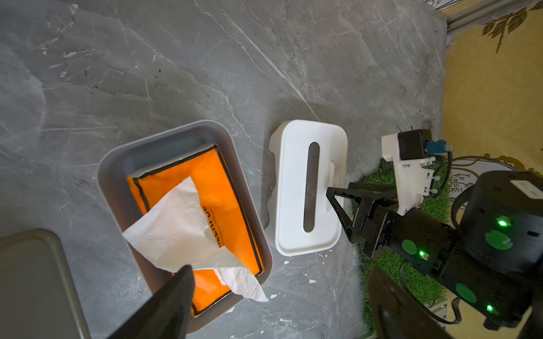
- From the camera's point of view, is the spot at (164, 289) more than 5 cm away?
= yes
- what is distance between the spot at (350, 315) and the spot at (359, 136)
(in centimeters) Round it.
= 34
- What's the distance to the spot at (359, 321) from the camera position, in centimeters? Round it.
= 45
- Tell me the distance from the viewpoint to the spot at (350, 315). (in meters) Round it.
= 0.44
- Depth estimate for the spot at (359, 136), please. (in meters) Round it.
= 0.42
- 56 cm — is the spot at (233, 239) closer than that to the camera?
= yes
